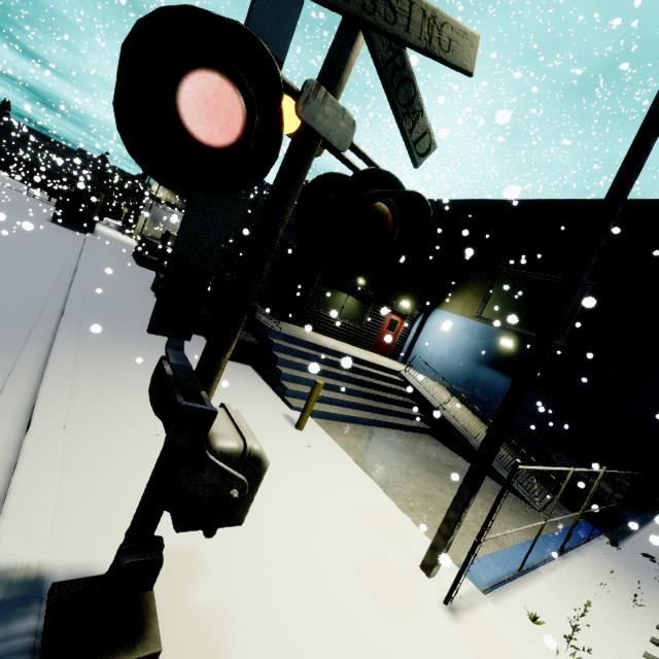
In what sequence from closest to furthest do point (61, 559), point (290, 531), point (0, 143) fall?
point (61, 559) < point (290, 531) < point (0, 143)

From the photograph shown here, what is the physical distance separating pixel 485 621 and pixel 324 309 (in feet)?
37.7

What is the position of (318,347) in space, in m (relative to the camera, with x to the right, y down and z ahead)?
(-0.37, 0.62, 11.32)

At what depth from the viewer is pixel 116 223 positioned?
5894 cm

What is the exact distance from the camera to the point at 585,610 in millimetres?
4430

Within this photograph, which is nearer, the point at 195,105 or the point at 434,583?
the point at 195,105

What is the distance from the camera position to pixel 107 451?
4.15m

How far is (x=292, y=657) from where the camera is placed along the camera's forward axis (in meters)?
2.78

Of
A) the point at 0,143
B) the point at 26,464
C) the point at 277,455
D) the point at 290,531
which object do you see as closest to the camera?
the point at 26,464

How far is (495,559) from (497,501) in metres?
2.95

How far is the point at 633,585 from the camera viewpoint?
24.4 ft

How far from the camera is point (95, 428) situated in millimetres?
4441

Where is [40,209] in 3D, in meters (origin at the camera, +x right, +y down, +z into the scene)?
(-26.67, -11.08, 30.42)

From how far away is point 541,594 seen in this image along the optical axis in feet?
18.1

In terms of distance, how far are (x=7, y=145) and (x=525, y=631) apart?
107806 mm

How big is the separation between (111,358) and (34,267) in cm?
823

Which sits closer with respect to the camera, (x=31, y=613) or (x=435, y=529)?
(x=31, y=613)

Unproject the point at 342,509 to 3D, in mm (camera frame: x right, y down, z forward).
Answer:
(201, 2801, 5137)

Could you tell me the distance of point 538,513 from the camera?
9164 millimetres

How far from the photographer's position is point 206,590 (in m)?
3.01

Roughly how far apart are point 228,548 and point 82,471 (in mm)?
1851

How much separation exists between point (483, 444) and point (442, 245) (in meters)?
15.5

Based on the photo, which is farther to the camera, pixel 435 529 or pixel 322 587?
pixel 435 529
